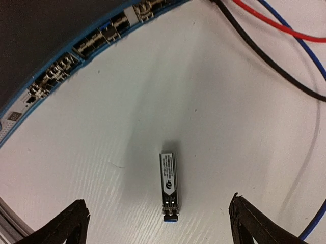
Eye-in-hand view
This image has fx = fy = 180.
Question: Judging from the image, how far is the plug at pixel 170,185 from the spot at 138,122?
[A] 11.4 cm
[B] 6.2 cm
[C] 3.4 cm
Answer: B

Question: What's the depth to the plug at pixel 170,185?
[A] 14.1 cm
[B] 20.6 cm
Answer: A

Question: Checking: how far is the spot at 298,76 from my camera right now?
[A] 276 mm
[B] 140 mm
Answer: B

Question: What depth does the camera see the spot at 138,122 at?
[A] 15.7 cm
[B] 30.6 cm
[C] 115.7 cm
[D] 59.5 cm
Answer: A

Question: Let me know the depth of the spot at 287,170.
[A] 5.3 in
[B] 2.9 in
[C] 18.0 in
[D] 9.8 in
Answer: A

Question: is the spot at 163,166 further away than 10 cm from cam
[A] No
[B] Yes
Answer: B

